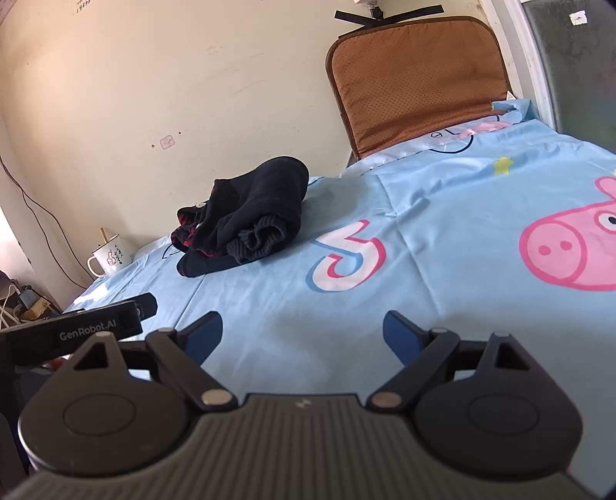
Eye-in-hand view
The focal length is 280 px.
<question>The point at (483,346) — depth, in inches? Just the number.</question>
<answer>3</answer>
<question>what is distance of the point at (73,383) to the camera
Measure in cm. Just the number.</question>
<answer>5</answer>
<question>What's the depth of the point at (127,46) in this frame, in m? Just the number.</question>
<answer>0.44</answer>
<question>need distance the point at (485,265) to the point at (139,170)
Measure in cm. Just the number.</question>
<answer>68</answer>
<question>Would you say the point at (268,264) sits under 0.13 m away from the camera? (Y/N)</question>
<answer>N</answer>
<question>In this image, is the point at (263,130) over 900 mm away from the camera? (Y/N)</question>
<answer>N</answer>
